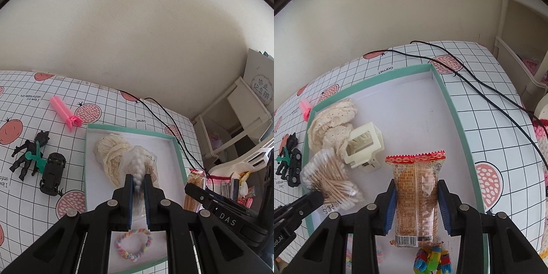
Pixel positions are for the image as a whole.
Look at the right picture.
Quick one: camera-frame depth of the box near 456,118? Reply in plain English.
The camera is 13.3cm from the box near 456,118.
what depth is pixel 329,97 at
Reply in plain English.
Somewhere near 18.8cm.
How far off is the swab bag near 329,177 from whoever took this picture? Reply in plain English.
Depth: 12.8cm.
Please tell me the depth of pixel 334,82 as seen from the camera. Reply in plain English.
26.0cm or so.
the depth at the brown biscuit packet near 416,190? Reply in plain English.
Estimated at 10.8cm.
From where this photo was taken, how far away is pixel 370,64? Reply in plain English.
Pixel 370,64 sits about 25.1cm away.
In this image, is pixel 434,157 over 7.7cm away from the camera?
yes
